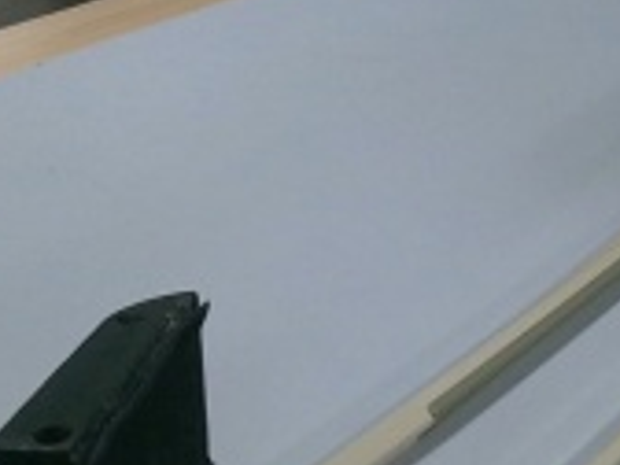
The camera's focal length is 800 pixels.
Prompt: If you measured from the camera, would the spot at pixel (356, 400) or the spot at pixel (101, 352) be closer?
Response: spot at pixel (101, 352)

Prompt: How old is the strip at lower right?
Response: Can't tell from the photo

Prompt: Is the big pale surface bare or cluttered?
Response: Bare

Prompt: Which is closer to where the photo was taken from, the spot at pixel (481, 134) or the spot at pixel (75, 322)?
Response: spot at pixel (75, 322)

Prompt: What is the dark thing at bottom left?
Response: Gripper

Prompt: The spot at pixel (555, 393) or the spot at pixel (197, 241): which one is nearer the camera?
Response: spot at pixel (555, 393)

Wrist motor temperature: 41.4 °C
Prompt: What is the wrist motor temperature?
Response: The wrist motor temperature is 41.4 °C.

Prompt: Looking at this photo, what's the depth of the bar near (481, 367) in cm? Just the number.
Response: 28.9

